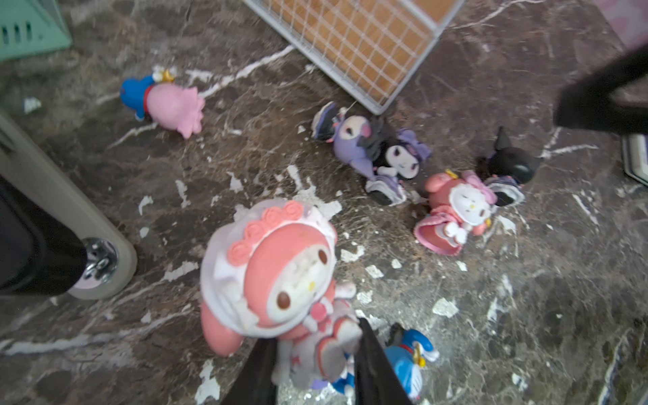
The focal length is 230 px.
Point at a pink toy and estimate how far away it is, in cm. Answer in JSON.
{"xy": [462, 200], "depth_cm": 17.4}
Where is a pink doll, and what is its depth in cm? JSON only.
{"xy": [271, 291], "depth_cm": 6.8}
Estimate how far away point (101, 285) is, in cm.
13.5
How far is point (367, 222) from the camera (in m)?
0.192
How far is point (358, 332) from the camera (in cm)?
7.9
